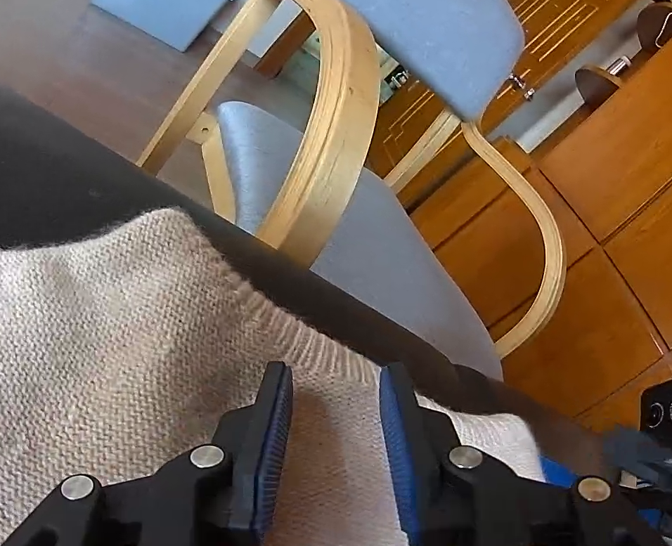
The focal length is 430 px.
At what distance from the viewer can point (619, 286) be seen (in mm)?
977

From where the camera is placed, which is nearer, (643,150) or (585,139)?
(643,150)

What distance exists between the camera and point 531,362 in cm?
111.0

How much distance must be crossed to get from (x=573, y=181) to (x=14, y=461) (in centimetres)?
140.2

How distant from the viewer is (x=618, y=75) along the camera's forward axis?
4.304 feet

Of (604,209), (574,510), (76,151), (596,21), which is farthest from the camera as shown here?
(596,21)

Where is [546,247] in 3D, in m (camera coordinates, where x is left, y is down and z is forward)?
(-0.326, -0.037, 0.614)

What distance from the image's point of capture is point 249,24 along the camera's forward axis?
0.48 m

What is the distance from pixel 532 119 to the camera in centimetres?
182.8

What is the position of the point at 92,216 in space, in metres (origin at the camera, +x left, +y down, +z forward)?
(0.092, -0.021, 0.144)

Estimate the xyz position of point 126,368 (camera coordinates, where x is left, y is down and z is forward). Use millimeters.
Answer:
(58, 27, 107)

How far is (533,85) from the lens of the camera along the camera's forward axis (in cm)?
169.4

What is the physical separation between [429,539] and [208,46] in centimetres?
223.5

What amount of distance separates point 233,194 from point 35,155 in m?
0.32

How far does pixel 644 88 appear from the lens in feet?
3.35

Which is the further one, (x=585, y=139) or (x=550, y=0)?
(x=550, y=0)

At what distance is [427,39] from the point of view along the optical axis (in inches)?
22.73

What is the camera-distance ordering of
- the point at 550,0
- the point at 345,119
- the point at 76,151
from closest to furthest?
1. the point at 76,151
2. the point at 345,119
3. the point at 550,0

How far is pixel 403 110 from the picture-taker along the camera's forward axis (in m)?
2.41

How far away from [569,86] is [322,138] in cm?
198.6

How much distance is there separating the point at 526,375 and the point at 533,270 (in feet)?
1.03

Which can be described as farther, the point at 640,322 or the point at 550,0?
the point at 550,0

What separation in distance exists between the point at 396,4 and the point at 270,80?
183.6 centimetres
